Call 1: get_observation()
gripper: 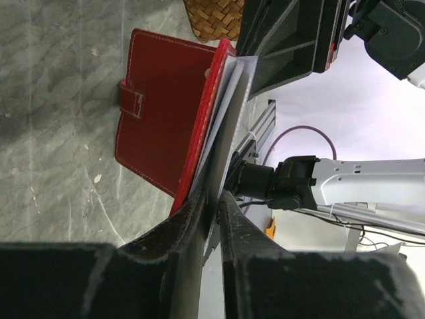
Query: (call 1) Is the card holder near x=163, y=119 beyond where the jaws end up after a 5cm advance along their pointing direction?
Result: yes
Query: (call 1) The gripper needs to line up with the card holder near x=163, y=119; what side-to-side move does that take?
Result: left by 3.9cm
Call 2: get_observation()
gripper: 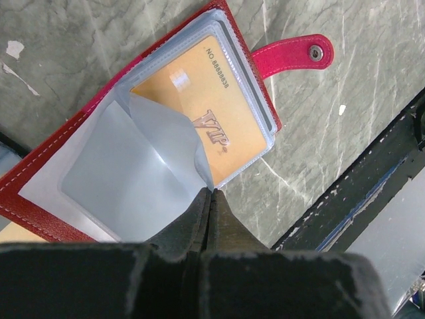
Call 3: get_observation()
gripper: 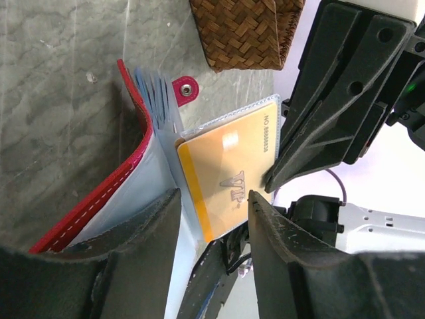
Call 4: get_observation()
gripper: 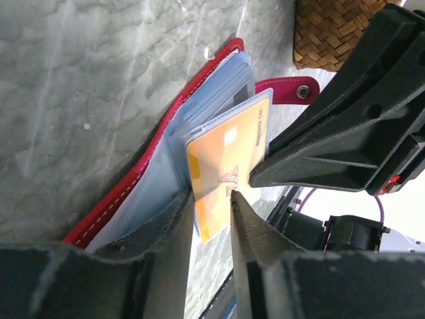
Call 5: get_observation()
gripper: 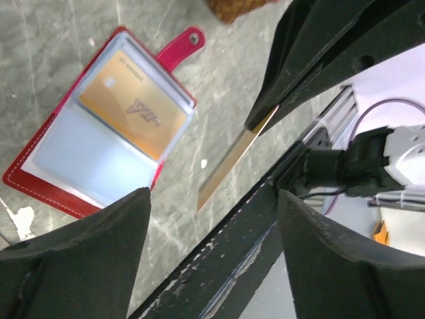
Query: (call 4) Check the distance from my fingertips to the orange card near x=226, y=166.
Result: around 1.7cm
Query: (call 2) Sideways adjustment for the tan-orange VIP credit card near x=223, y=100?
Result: right by 0.5cm
